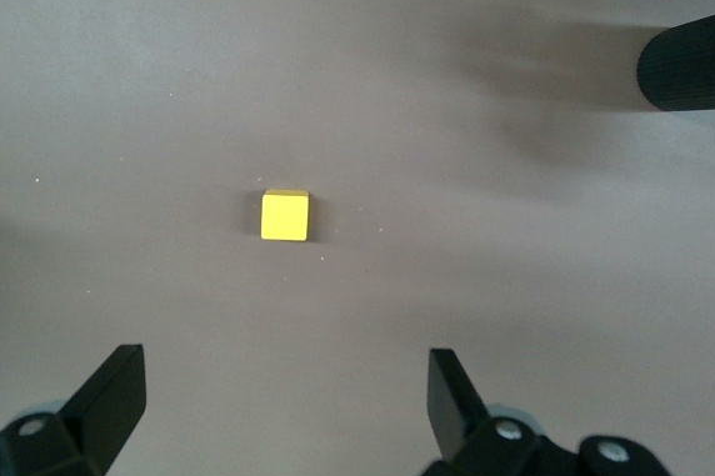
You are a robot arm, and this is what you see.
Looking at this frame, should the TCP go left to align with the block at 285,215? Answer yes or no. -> Yes.
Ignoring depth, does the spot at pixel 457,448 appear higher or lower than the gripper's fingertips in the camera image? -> Lower.
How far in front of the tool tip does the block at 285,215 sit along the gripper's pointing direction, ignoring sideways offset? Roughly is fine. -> 0.36 m.
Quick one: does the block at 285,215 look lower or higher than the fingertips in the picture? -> Higher.
